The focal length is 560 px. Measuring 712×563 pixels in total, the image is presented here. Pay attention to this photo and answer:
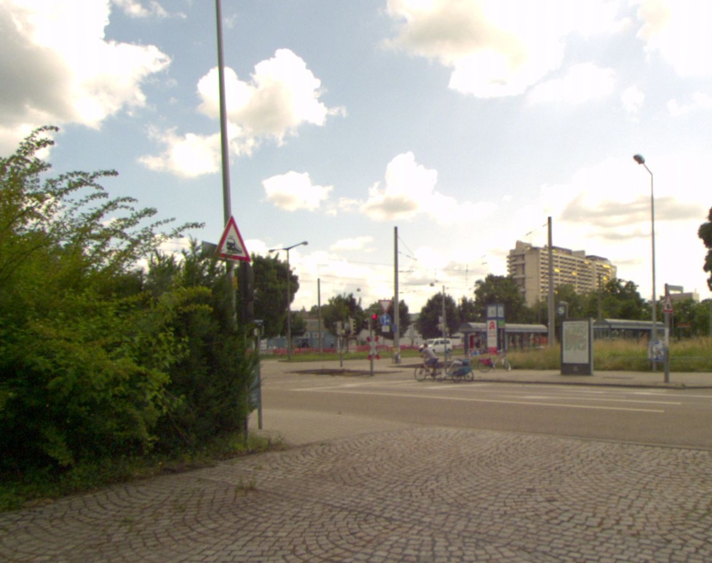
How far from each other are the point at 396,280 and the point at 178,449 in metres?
36.8

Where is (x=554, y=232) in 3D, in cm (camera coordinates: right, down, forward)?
(1258, -307, 3389)

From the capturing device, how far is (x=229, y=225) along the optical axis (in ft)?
31.5

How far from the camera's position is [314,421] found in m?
11.2

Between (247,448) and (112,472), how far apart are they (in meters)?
1.96

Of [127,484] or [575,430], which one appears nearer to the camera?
[127,484]

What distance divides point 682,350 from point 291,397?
73.7 ft

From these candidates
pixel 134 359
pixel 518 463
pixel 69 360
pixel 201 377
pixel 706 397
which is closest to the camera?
pixel 69 360

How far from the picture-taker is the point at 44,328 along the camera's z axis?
6659 millimetres

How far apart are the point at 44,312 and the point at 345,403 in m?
9.25

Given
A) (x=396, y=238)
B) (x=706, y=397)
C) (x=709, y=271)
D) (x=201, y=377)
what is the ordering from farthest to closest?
(x=709, y=271)
(x=396, y=238)
(x=706, y=397)
(x=201, y=377)

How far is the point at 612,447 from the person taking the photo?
8.09 meters

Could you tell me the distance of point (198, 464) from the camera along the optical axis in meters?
7.79

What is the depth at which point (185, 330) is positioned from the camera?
8130 mm

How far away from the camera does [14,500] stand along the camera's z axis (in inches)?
242

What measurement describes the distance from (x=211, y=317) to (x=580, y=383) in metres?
16.2

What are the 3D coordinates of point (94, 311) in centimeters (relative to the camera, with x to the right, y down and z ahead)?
(-301, 40, 718)

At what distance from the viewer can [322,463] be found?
7.67 m

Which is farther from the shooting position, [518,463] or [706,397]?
[706,397]

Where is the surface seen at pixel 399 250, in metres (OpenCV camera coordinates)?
(3.75, -2.27, 44.28)

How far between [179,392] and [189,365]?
1.37ft

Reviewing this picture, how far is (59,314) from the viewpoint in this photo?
22.0ft

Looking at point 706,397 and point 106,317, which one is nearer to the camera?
point 106,317
